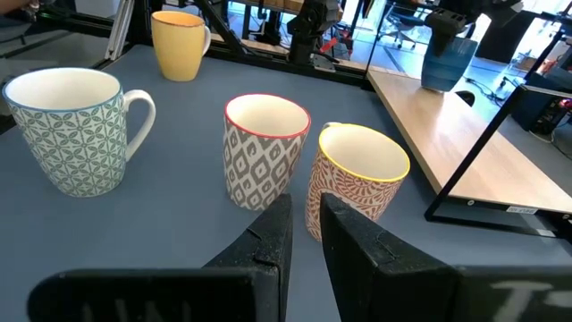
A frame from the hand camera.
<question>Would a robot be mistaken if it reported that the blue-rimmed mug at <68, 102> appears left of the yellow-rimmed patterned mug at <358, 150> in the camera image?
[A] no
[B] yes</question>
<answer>[A] no</answer>
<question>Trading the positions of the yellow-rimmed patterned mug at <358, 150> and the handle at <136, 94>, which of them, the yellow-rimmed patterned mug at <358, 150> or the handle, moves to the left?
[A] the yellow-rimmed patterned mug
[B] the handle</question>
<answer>[A] the yellow-rimmed patterned mug</answer>
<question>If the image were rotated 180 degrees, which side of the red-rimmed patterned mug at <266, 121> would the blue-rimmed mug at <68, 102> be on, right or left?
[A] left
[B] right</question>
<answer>[B] right</answer>
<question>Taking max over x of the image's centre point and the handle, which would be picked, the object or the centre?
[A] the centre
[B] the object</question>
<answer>[A] the centre</answer>
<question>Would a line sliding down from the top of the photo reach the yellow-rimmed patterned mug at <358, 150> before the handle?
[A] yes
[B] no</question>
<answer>[B] no</answer>
